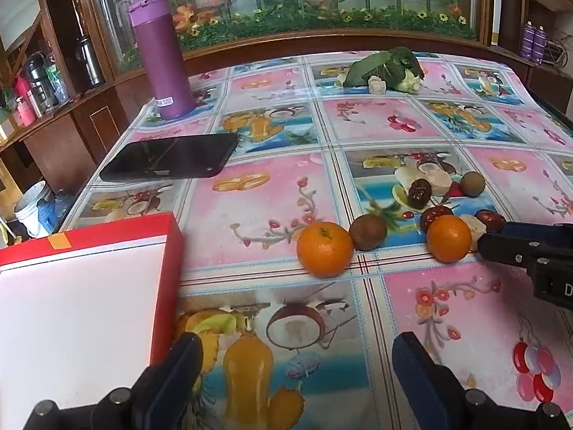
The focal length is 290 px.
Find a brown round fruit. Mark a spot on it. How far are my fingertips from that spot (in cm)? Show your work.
Where the fingertips would meet: pixel (295, 333), depth ~ 13.1 cm
Brown round fruit: pixel (368, 231), depth ~ 18.7 cm
Ahead = object depth - fingertip depth = 18.7 - 13.1 = 5.6 cm
Right of the fingertips ~ 4.7 cm
Down from the fingertips ~ -5.2 cm
Distance = sqrt(ahead**2 + right**2 + down**2) = sqrt(5.6**2 + 4.7**2 + (-5.2)**2) = 9.0 cm
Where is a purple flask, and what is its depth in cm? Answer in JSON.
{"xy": [156, 40], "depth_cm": 30.8}
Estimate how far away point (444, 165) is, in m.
0.256
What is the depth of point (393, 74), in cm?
36.9
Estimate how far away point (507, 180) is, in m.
0.238
